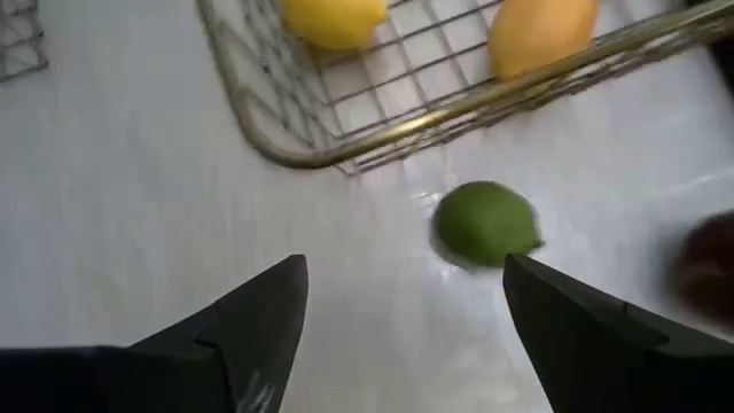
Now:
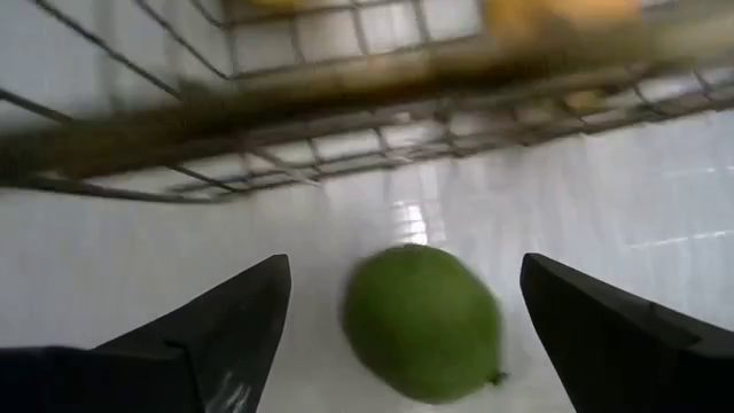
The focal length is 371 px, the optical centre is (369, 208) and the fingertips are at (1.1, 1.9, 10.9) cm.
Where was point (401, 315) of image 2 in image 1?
[475, 218]
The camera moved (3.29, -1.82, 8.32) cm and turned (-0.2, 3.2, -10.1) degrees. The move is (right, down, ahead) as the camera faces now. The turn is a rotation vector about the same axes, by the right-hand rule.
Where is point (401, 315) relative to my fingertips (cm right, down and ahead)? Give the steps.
In image 1: (475, 218)
Lens distortion: small
Corrected for the turn = (475, 218) rotated by (0.2, -3.2, 10.1) degrees = (450, 233)
Shift in y = 233 - 315 = -82 px
Pixels from centre = 233 - 208 = 25 px
Depth = (focal length * move down - pixels from centre * move ahead) / shift = (371 * (-1.82) - 25 * 8.32) / (-82) = (-675.22 - 208) / (-82) = -883.22 / (-82) = 10.8 cm
Right of the camera = (x - centre x) * depth / focal length = (401 - 369) * 10.8 / 371 = 0.9 cm
Down from the camera = (y - centre y) * depth / focal length = (315 - 208) * 10.8 / 371 = 3.1 cm
Offset = (right, down, depth) - fingertips = (0.9, 3.1, 10.8) - (1.1, 1.9, 10.9) = (-0.2, 1.2, -0.1) cm
Would closing now pinch that exact spot? maybe
